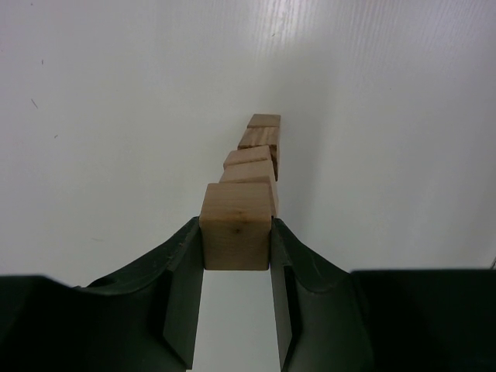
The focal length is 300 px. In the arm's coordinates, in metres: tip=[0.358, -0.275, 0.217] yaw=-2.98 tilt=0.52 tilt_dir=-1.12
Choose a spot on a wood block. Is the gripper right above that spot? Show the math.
Wood block: pixel (236, 235)
Where the gripper would land: (237, 224)
Error right in the picture ~ 0.004 m
Error up in the picture ~ 0.004 m
Picture right, in the arm's axes = (cos(yaw), sin(yaw)) = (cos(-2.98), sin(-2.98)) = (-0.987, -0.161)
Picture up, in the arm's axes = (-sin(yaw), cos(yaw)) = (0.161, -0.987)
Move = error right * picture right + error up * picture up = 0.004 * (-0.987, -0.161) + 0.004 * (0.161, -0.987) = (-0.003, -0.005) m
Goal = tip + move = (0.358, -0.275) + (-0.003, -0.005) = (0.355, -0.280) m
Distance to move = sqrt((-0.003)**2 + (-0.005)**2) = 0.006 m
Lined up (within 0.02 m)? 0.006 < 0.02, so yes
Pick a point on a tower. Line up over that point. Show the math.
Tower: pixel (260, 151)
Where the gripper would land: (237, 224)
Error right in the picture ~ 0.002 m
Error up in the picture ~ 0.017 m
Picture right, in the arm's axes = (cos(yaw), sin(yaw)) = (cos(-2.98), sin(-2.98)) = (-0.987, -0.161)
Picture up, in the arm's axes = (-sin(yaw), cos(yaw)) = (0.161, -0.987)
Move = error right * picture right + error up * picture up = 0.002 * (-0.987, -0.161) + 0.017 * (0.161, -0.987) = (0.001, -0.017) m
Goal = tip + move = (0.358, -0.275) + (0.001, -0.017) = (0.359, -0.292) m
Distance to move = sqrt(0.001**2 + (-0.017)**2) = 0.017 m
Lined up before moving (within 0.02 m)? 0.017 < 0.02, so yes
